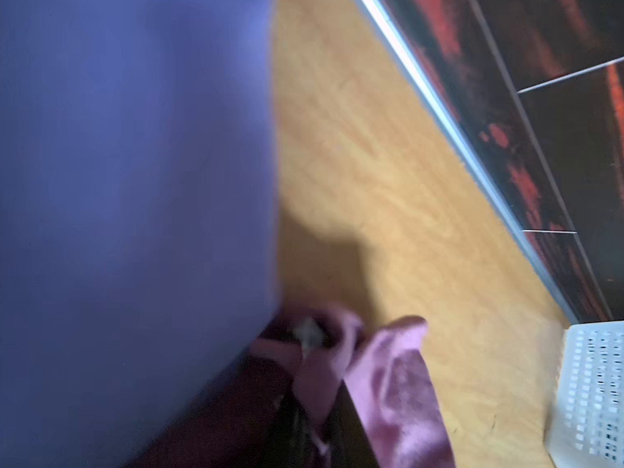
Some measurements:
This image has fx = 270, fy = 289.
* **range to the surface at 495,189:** 30.9 centimetres
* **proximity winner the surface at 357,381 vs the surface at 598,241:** the surface at 357,381
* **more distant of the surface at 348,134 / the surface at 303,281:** the surface at 348,134
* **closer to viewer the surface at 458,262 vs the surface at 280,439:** the surface at 280,439
